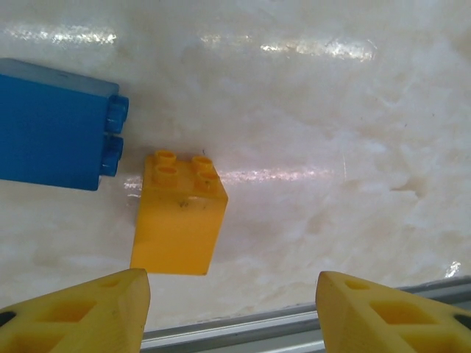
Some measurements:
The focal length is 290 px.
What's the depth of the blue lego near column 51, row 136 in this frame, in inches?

The blue lego near column 51, row 136 sits about 3.4 inches away.

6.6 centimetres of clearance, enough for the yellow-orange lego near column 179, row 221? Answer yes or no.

Yes.

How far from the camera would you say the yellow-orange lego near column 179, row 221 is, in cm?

Somewhere near 10.5 centimetres.

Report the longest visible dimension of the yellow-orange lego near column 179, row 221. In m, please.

Around 0.049 metres long.

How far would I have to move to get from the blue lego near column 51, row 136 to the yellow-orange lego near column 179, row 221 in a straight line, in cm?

They're about 4.9 centimetres apart.

